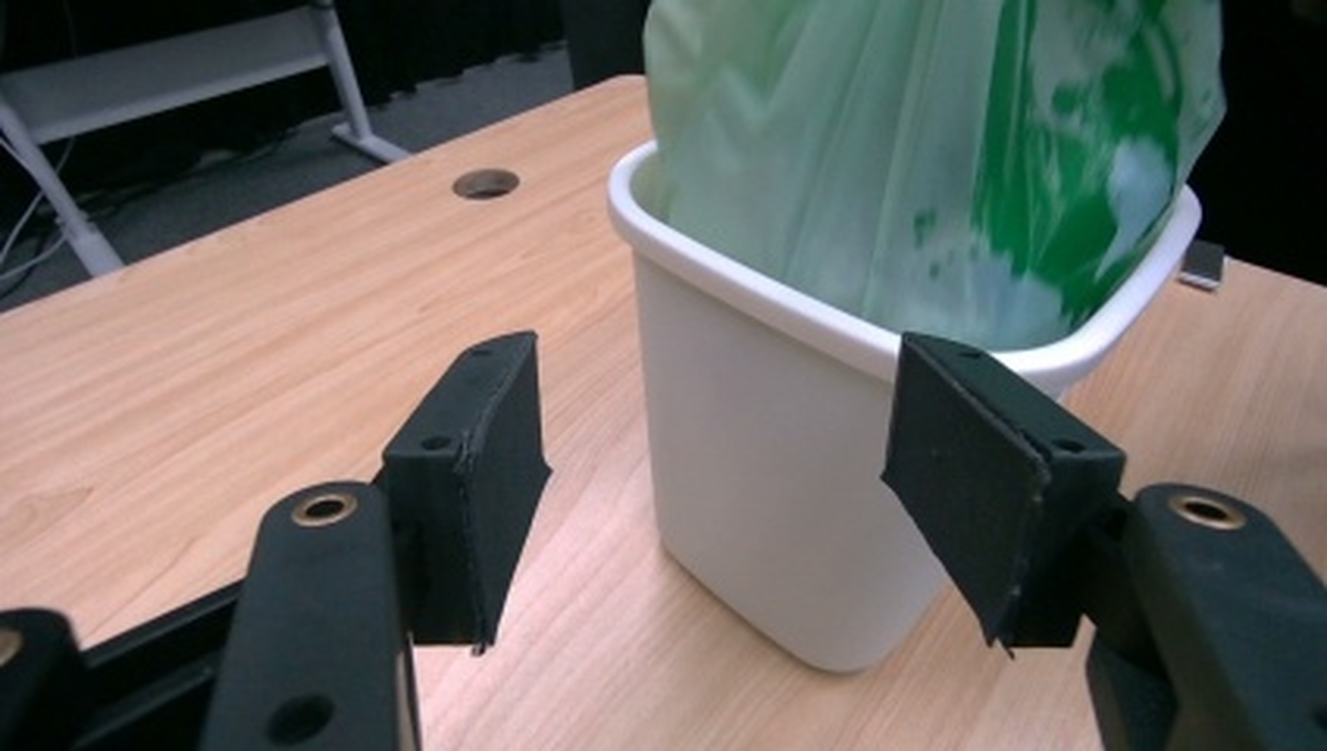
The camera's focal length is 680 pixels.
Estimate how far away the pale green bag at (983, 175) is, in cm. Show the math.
Real span ≈ 11.9 cm
Opposite edges: (661, 175), (1184, 175)
Apparent span = 1184 - 661 = 523 px
Distance = focal length * real span / apparent span = 680 * 11.9 / 523 = 15.5 cm
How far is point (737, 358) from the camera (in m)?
0.17
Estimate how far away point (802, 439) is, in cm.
17.2
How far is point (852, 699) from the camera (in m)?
0.23
